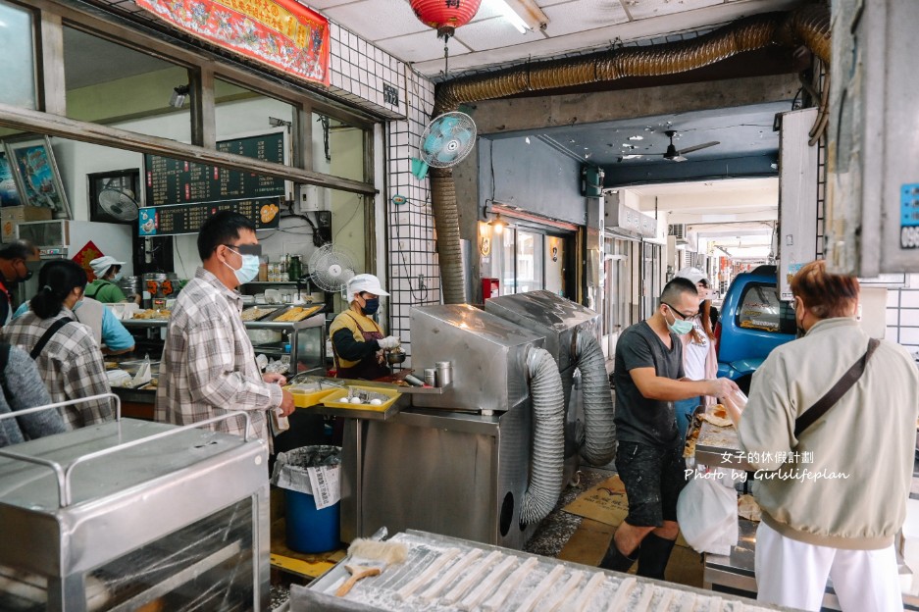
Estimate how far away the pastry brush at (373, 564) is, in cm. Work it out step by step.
Edge pixels: (334, 593), (408, 551)
Actual size parallel to the image plane ≈ 23.2 cm
Size in pixels = √((408 − 334)² + (593 − 551)²) = 85 px
Focal length ≈ 560 px
Depth = focal length × actual size / size in pixels = 560 × 23.2 / 85 = 152.8 cm
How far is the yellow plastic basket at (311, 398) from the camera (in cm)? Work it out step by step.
Edge pixels: (288, 390), (339, 388)
Actual size parallel to the image plane ≈ 32.8 cm
Size in pixels = √((339 − 288)² + (390 − 388)²) = 51 px
Depth = focal length × actual size / size in pixels = 560 × 32.8 / 51 = 360.2 cm
